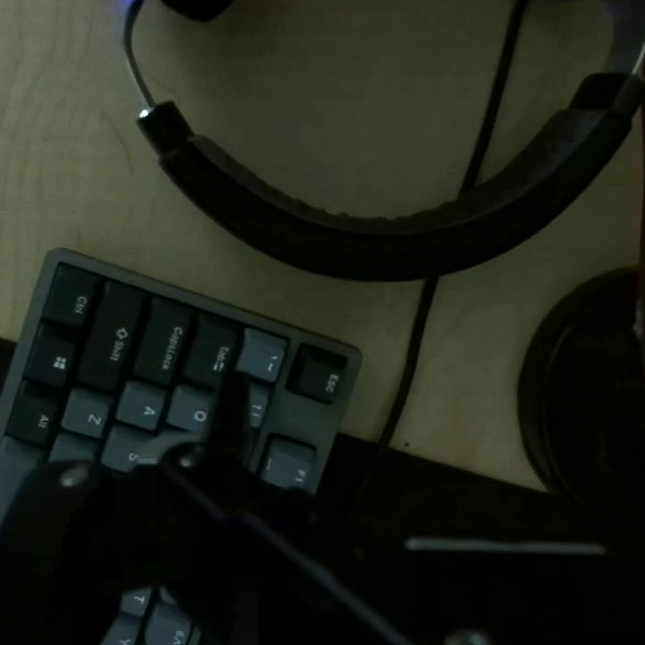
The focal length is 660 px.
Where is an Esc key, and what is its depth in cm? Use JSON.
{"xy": [316, 371], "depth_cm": 26.1}
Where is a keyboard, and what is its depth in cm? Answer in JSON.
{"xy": [168, 333], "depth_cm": 25.2}
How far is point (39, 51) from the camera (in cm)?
26.4
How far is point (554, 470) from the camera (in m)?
0.291
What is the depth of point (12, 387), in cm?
25.8
